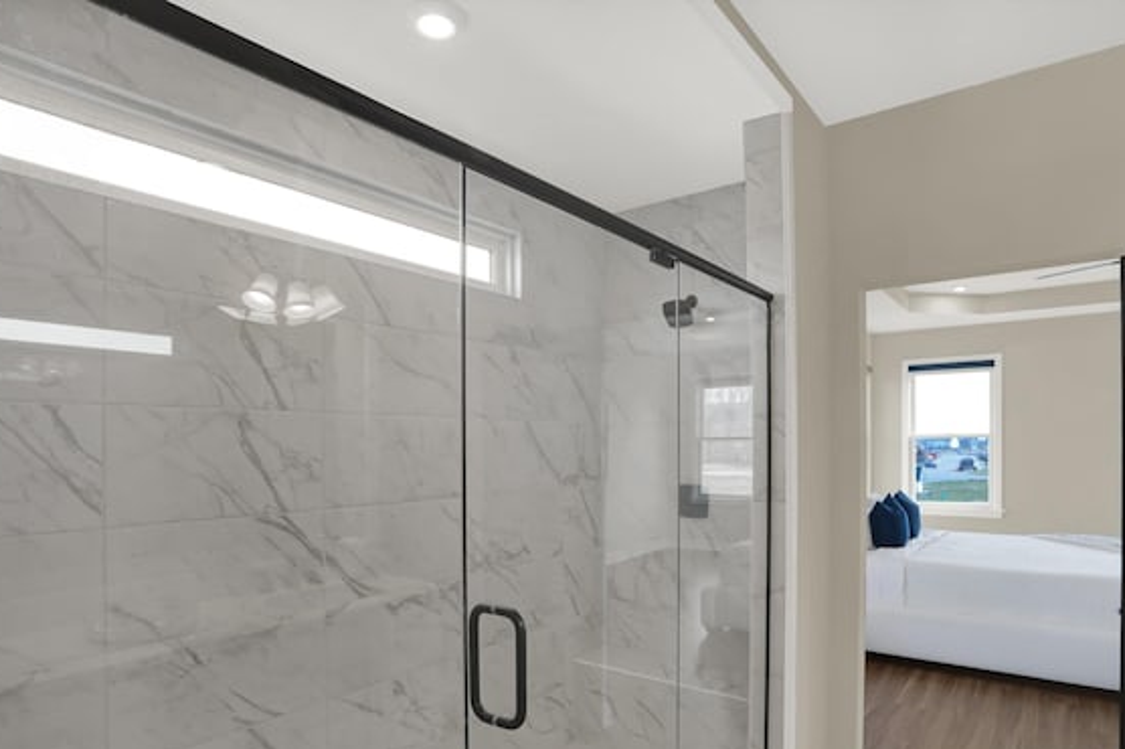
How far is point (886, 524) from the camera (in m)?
4.395
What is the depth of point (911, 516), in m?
4.750
